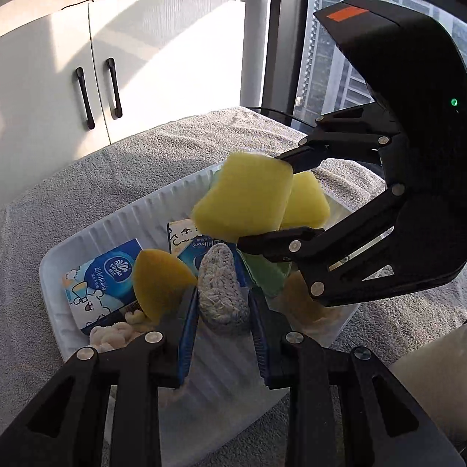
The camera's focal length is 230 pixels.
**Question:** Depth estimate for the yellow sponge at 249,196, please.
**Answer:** roughly 14.6 centimetres

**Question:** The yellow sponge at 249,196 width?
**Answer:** roughly 5.2 centimetres

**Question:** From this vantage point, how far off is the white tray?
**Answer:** roughly 12.7 centimetres

